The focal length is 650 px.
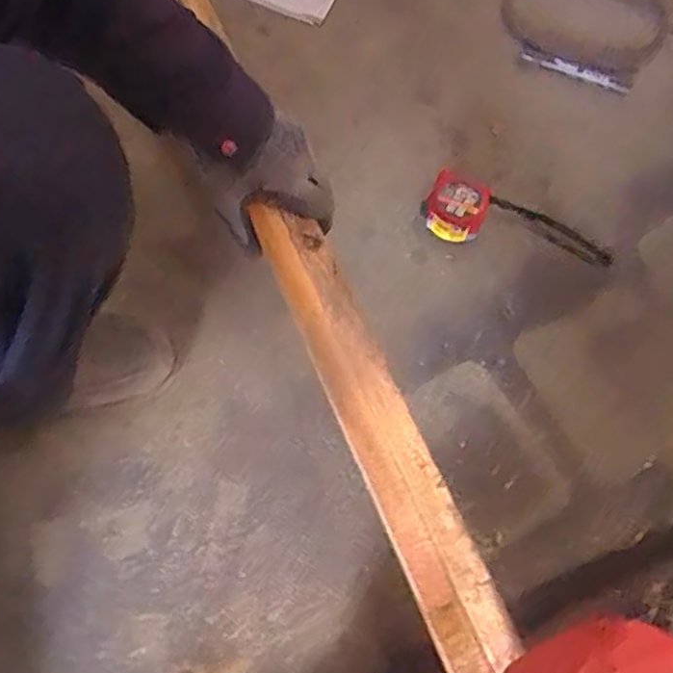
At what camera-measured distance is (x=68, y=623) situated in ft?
1.934

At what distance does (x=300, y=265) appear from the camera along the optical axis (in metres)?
0.558

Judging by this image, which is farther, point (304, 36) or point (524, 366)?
point (304, 36)

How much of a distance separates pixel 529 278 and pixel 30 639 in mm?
596

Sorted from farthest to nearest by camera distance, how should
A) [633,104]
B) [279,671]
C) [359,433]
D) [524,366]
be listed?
[633,104] > [524,366] > [279,671] > [359,433]

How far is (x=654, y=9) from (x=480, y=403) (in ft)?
1.823

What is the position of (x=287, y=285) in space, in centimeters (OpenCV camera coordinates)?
(-4.3, -4.4, 55.8)

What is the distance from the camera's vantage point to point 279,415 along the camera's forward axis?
0.640 meters

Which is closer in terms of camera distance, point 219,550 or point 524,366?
point 219,550

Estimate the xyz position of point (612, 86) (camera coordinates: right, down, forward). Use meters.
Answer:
(0.322, -0.292, 0.754)

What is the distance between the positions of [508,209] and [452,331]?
0.151m

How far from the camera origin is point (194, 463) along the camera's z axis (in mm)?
625

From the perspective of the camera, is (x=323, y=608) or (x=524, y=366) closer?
(x=323, y=608)

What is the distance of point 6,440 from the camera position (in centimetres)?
64.1

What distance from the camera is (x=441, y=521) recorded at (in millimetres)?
492

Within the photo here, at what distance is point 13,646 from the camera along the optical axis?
1.900 feet

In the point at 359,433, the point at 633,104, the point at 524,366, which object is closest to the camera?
the point at 359,433

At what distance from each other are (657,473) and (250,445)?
0.395 m

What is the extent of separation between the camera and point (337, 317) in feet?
1.774

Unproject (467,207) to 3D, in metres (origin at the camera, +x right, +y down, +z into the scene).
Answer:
(0.133, -0.132, 0.659)

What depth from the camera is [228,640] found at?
1.920ft

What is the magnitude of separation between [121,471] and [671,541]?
19.90 inches

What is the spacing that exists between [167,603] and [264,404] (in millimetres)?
201
